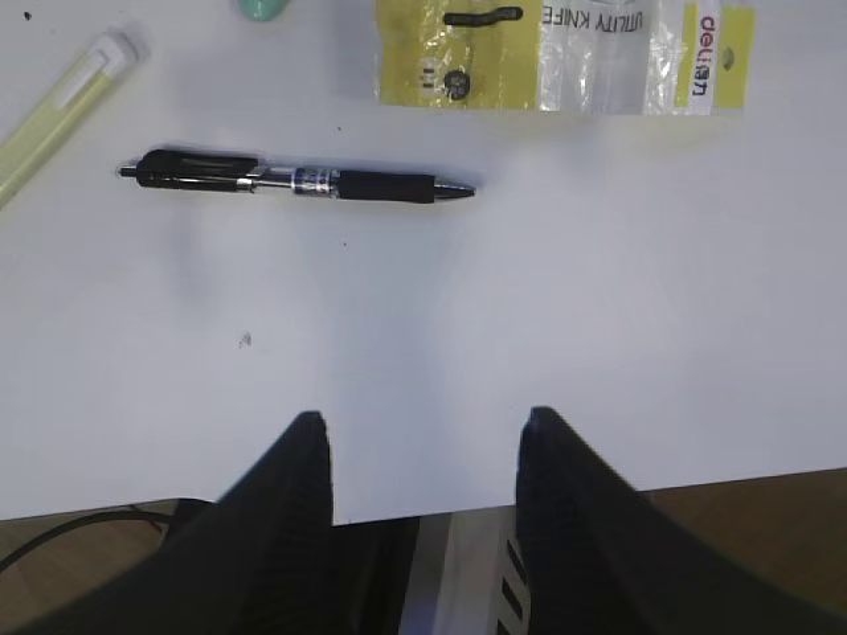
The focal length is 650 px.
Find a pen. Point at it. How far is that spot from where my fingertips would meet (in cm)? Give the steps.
Where the fingertips would meet: at (419, 429), depth ≈ 12.1 cm
Pen: at (163, 168), depth ≈ 26.5 cm
Ahead = object depth − fingertip depth = 26.5 − 12.1 = 14.4 cm
Right of the fingertips ≈ -10.5 cm
Down from the fingertips ≈ -7.6 cm
Distance = √(ahead² + right² + down²) = √(14.4² + (-10.5)² + (-7.6)²) = 19.4 cm
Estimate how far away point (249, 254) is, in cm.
27.9
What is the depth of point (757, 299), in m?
0.257
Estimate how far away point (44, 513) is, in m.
0.330
